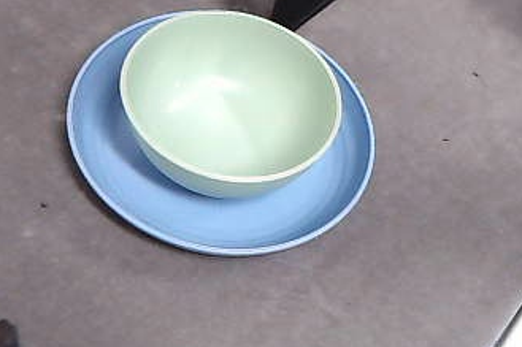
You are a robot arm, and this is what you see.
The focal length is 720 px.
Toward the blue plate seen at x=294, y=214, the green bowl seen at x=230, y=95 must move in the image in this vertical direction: down.
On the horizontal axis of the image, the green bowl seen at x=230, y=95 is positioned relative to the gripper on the left.
